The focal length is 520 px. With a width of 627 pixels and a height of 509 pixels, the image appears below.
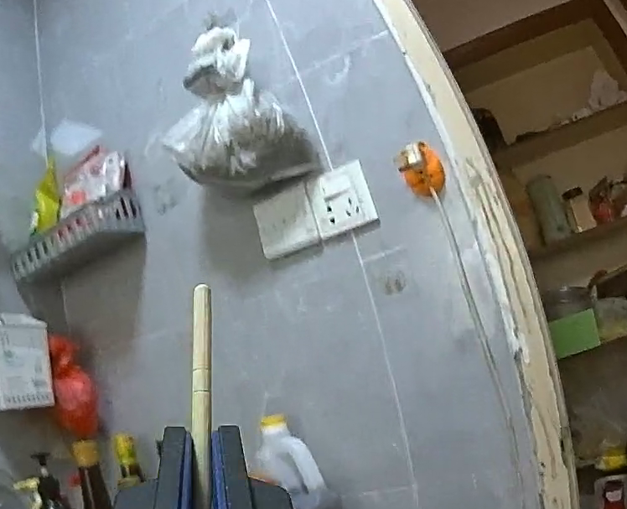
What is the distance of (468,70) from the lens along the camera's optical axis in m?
1.967

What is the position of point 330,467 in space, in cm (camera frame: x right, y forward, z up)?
(3.2, 65.3, -28.2)

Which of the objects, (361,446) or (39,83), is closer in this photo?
(361,446)

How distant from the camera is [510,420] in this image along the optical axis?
0.574m

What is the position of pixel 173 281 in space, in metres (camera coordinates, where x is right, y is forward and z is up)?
(-0.222, 0.802, -0.042)

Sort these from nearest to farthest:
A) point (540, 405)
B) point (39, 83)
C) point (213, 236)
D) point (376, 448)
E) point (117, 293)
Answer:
1. point (540, 405)
2. point (376, 448)
3. point (213, 236)
4. point (117, 293)
5. point (39, 83)

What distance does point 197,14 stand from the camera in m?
0.856

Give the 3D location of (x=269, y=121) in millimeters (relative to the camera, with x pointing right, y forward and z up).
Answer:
(-53, 671, 177)

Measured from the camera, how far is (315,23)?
2.467 ft

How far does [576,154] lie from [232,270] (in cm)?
161.4

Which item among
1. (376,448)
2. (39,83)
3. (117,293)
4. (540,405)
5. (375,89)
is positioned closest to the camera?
(540,405)

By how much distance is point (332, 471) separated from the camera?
0.651 meters

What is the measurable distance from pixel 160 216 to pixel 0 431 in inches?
17.77

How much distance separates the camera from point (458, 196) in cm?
63.9

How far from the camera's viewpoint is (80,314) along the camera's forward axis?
2.908 feet

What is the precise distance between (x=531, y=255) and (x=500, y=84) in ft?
2.314

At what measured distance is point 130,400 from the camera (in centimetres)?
80.9

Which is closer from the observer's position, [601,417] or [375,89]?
[375,89]

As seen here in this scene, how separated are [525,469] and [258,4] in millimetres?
793

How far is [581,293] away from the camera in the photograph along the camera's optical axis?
1.636 metres

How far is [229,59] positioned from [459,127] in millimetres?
335

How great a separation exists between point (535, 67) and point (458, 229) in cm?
164.3

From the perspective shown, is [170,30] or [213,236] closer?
[213,236]
